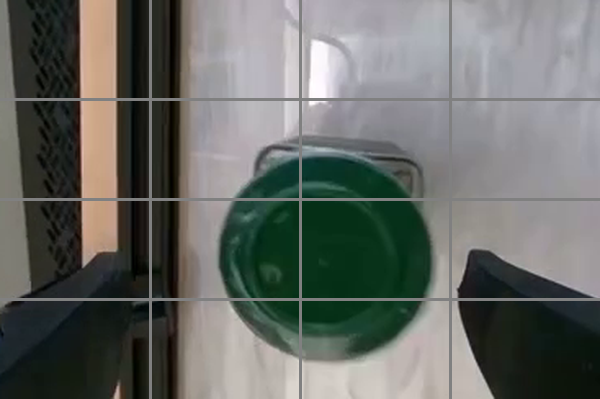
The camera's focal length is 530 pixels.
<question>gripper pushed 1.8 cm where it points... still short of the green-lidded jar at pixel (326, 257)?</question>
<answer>No.</answer>
